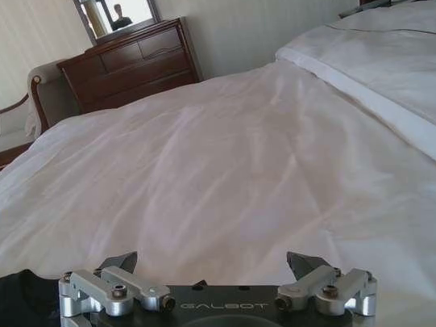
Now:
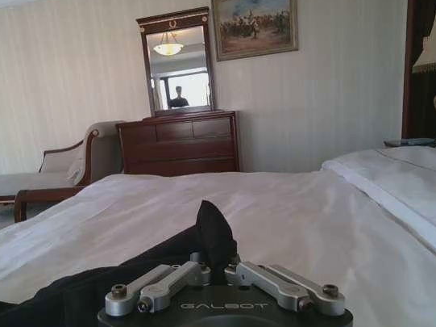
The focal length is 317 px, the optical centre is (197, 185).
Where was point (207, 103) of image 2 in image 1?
[150, 16]
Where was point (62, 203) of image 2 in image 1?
[13, 162]
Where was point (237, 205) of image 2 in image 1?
[184, 119]
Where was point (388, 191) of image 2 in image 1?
[331, 65]
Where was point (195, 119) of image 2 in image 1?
[141, 38]
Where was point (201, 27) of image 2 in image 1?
out of view
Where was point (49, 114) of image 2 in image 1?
out of view
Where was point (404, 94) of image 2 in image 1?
out of view
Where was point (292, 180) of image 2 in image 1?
[242, 79]
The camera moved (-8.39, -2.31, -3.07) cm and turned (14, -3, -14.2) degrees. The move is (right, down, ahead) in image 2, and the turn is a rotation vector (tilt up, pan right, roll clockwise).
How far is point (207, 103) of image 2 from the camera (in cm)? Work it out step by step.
In image 1: (150, 16)
Lens distortion: small
With the camera's turn undone = (150, 16) rotated by (-14, 3, 14.2) degrees = (200, 102)
Shift in x = 200 - 207 = -7 px, too small to triangulate
Depth ≈ 324.1 cm
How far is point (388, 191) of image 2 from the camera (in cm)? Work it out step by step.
In image 1: (331, 65)
Lens distortion: small
With the camera's turn undone = (331, 65) rotated by (-14, 3, 14.2) degrees = (360, 182)
Shift in x = 360 - 388 = -28 px
Pixels from centre = 360 - 197 = 163 px
Depth = (focal length · move right - pixels from centre · move ahead) / shift = (317 · (-8.39) - 163 · (-3.07)) / (-28) = (-2659.63 - (-500.41)) / (-28) = -2159.22 / (-28) = 77.1 cm
